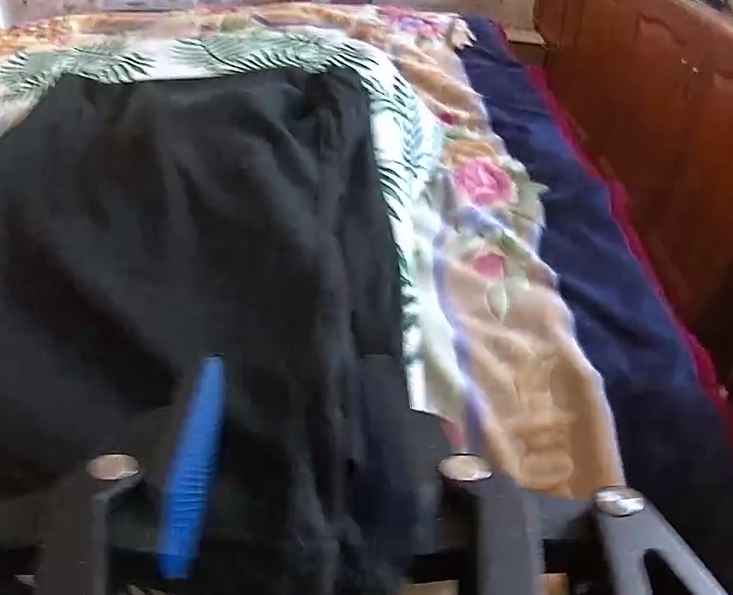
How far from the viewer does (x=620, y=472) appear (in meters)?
0.444

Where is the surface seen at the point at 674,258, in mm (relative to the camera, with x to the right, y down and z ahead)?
(829, -81, 1240)

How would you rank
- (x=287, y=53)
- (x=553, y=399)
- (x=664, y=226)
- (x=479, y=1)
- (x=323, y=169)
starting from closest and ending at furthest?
(x=323, y=169) < (x=287, y=53) < (x=553, y=399) < (x=664, y=226) < (x=479, y=1)

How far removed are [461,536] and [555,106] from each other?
3.513ft

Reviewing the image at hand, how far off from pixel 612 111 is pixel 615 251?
103.9cm

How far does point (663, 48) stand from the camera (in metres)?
1.162

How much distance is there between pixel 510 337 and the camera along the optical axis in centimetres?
56.8

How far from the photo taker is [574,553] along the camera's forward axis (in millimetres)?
72

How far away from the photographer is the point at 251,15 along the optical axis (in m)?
1.197

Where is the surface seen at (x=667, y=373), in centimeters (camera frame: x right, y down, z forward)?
(34.4, 9.4, 52.8)

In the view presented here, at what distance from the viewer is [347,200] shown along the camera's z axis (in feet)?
0.831

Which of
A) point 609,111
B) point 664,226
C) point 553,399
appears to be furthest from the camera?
point 609,111

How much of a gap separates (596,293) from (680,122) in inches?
34.53

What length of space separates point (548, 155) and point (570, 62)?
1133mm

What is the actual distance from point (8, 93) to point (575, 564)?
54.1 cm

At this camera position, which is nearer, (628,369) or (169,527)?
(169,527)

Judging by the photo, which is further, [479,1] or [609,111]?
[479,1]

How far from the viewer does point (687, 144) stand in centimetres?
113.4

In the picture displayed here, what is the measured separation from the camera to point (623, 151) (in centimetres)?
144.0

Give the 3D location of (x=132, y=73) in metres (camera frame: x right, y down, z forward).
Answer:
(-0.207, -0.199, 0.410)

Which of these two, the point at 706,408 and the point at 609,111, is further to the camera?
the point at 609,111

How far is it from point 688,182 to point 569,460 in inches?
40.66

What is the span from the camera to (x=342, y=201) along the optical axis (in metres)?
0.248
